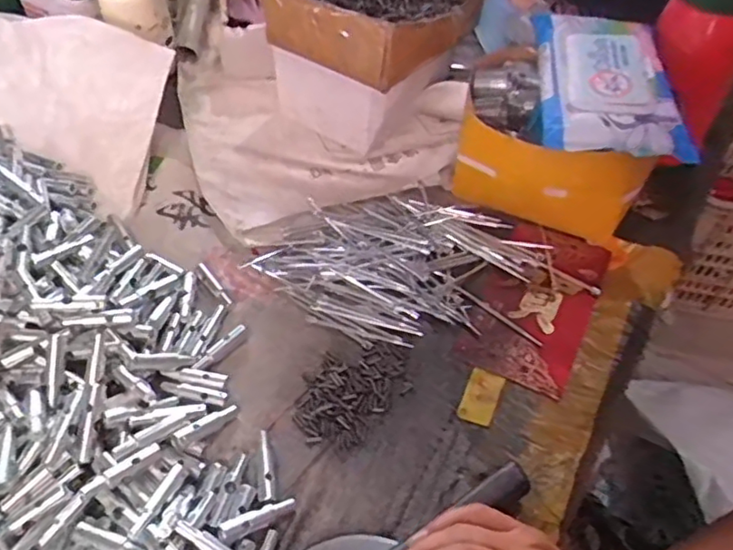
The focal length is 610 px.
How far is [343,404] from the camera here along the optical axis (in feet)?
1.450

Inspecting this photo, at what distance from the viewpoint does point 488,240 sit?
558 mm

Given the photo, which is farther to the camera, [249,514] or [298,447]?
[298,447]

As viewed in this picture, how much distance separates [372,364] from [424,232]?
134 mm

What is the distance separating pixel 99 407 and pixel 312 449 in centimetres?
14.9

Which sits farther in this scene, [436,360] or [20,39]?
[20,39]

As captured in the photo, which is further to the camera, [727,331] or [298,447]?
[727,331]

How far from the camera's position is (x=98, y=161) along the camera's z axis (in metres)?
0.591

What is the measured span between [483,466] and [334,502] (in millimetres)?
104

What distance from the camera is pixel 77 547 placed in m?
0.366

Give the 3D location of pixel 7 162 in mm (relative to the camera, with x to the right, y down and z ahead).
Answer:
(-334, -104, 567)

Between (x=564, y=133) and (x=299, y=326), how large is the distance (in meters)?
0.261

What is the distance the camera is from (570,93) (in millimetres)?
504

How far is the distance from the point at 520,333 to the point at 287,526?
0.761ft

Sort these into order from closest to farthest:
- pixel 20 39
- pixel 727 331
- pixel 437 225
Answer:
pixel 437 225
pixel 20 39
pixel 727 331

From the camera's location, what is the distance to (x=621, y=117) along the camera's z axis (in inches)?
19.52

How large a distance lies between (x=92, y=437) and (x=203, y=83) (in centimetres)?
43.9

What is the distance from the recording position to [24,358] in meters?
0.444

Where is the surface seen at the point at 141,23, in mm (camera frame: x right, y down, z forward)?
(-239, -267, 646)

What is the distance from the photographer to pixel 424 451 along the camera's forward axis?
42.6cm

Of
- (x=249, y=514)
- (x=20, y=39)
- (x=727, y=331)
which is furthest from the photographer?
(x=727, y=331)

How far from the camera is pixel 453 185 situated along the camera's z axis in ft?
1.966

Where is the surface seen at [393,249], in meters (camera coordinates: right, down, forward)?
(0.023, -0.022, 0.528)
